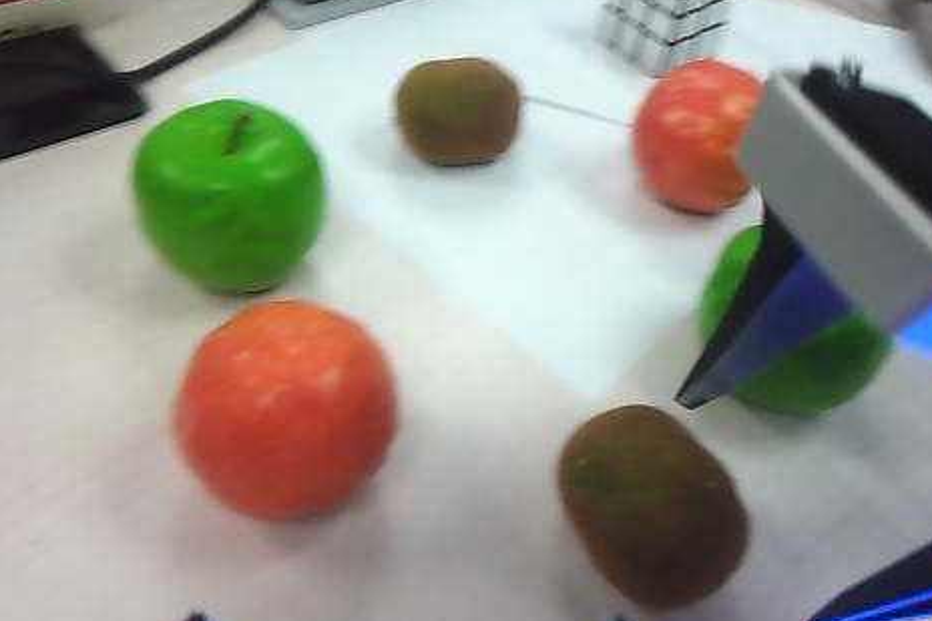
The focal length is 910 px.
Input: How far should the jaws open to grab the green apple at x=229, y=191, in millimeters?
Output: 80
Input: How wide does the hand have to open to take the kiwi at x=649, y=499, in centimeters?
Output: 5.5
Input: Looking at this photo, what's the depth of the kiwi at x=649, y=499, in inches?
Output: 11.9
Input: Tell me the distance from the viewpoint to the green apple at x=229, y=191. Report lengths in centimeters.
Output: 36.3
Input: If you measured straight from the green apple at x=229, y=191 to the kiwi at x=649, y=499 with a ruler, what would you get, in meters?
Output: 0.199
